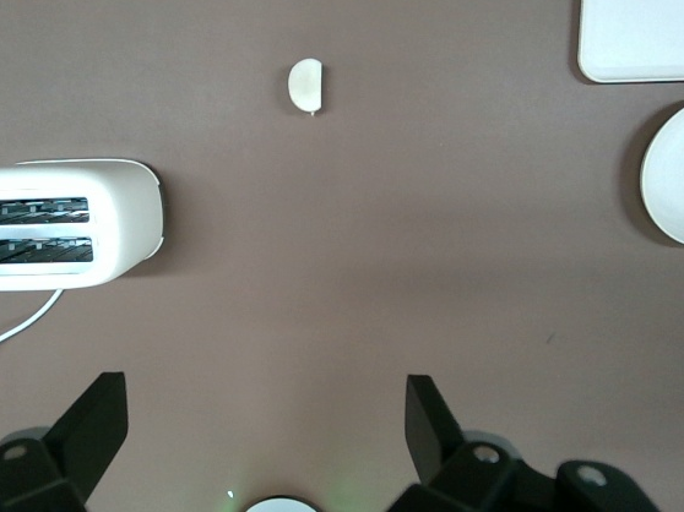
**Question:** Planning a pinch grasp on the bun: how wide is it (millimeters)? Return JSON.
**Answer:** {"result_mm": 41}

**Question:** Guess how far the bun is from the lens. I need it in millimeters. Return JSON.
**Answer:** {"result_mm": 587}

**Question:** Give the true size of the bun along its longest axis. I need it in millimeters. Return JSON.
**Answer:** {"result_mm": 63}

